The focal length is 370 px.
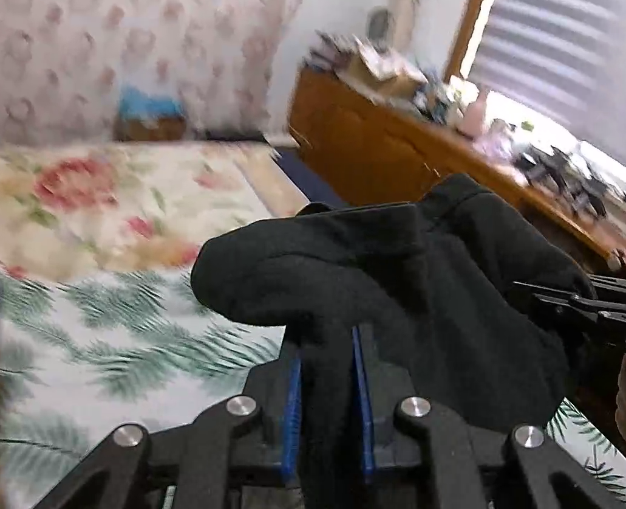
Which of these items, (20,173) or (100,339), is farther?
(20,173)

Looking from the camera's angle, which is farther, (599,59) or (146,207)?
(599,59)

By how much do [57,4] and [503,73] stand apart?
2.188m

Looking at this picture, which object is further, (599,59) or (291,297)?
(599,59)

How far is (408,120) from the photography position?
1.509 metres

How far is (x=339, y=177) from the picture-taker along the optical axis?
1951 mm

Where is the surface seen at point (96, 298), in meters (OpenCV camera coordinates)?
(-0.374, 0.079, 0.567)

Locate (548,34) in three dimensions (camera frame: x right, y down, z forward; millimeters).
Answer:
(1091, -1017, 1259)

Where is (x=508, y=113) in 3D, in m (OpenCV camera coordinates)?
(0.881, -0.632, 1.437)

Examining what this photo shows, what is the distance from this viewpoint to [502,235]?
0.264 m

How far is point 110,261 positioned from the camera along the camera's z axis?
720mm

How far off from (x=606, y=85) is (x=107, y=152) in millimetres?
1994

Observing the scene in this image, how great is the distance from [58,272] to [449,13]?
81.11 inches

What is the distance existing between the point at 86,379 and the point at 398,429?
27.9cm

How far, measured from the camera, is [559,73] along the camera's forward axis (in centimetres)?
127.7

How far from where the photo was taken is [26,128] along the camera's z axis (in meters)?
1.377

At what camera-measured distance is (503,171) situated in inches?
47.87

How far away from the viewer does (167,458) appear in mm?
66

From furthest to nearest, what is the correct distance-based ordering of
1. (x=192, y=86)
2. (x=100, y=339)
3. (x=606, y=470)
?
(x=192, y=86) > (x=100, y=339) > (x=606, y=470)

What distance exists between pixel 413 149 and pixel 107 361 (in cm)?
146.7

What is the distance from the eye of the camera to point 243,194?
3.685ft

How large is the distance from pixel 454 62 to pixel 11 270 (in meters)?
2.031

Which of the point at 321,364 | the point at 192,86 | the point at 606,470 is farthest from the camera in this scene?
the point at 192,86
